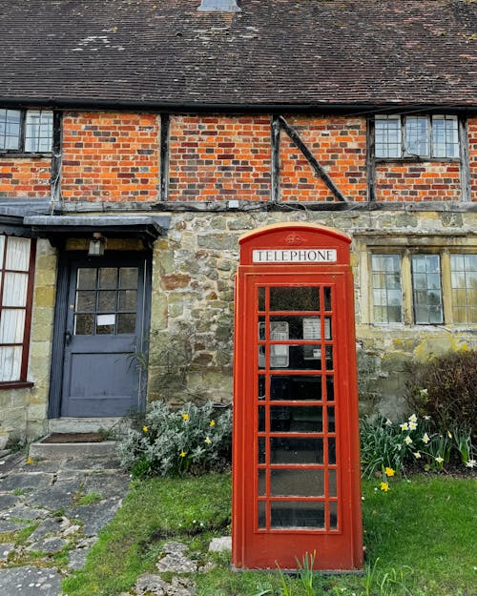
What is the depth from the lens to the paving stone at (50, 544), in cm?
327.3
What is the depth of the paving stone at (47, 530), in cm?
354.3
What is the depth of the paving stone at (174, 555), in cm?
299.0
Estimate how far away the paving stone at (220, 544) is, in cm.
315.7
